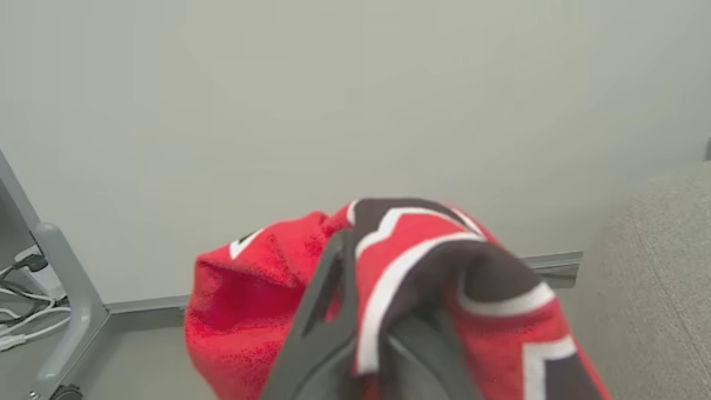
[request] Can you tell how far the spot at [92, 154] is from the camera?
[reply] approx. 80.0 cm
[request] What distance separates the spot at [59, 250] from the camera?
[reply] approx. 89.0 cm
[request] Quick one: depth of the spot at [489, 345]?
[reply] approx. 9.1 cm
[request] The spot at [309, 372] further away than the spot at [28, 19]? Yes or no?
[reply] no
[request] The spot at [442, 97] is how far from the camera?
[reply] approx. 71.1 cm
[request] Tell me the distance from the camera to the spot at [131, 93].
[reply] approx. 74.6 cm
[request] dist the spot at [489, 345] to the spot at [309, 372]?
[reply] approx. 3.3 cm
